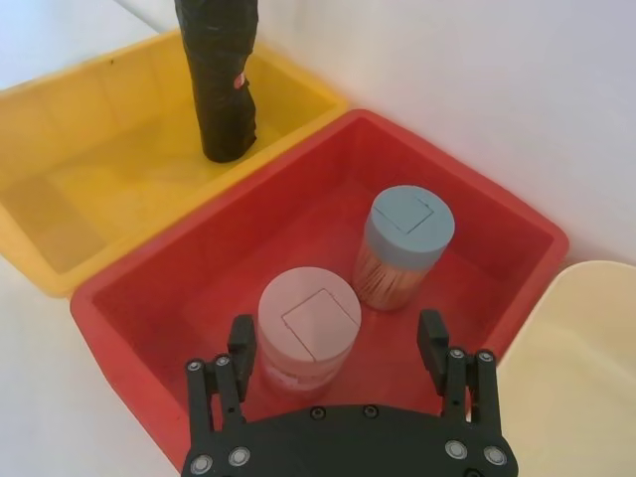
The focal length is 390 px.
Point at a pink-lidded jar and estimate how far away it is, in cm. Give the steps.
Pixel: (310, 313)
Opposite edges: (258, 315), (351, 346)
Size in the image = √((351 - 258)² + (346 - 315)²) = 98 px
Real size ≈ 4.5 cm
Distance from the camera = focal length · real size / size in the image = 390 · 4.5 / 98 = 17.9 cm
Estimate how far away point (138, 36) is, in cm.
45.5
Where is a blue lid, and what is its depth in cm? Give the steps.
Pixel: (409, 231)
Opposite edges: (371, 213), (448, 242)
Size in the image = √((448 - 371)² + (242 - 213)²) = 82 px
Real size ≈ 4.6 cm
Distance from the camera = focal length · real size / size in the image = 390 · 4.6 / 82 = 21.9 cm
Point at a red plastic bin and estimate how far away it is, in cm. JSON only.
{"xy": [157, 310], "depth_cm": 24.4}
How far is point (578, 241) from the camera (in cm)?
26.2
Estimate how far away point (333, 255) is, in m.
0.30
